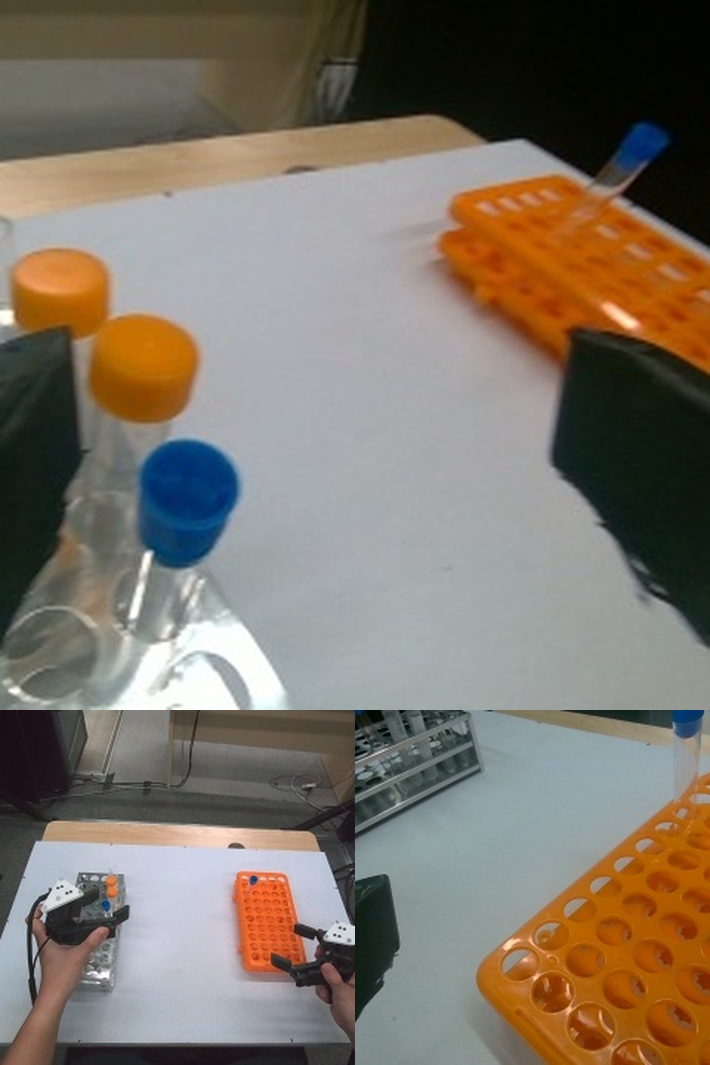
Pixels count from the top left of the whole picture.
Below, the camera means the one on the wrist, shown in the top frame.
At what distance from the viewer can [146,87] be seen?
7.098ft

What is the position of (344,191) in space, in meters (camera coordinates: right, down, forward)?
(-0.009, -0.121, 0.478)

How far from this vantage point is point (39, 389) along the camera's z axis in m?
0.07

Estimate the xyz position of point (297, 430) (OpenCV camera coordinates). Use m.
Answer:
(-0.027, 0.034, 0.290)

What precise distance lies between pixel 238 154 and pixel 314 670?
419mm

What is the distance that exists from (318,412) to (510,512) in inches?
3.72

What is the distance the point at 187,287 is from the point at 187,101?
2053 mm

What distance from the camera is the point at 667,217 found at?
117.6 centimetres

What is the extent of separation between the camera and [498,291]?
1.302 feet

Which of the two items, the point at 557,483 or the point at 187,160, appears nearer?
the point at 557,483

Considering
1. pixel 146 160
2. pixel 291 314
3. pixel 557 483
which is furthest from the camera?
pixel 146 160

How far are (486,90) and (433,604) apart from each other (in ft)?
4.38

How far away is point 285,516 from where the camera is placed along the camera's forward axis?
25.4 centimetres

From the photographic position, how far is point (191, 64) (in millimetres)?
2173

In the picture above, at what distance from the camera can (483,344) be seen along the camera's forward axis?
38.4cm

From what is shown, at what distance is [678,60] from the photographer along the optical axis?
111.2 centimetres

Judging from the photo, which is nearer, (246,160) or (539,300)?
(539,300)
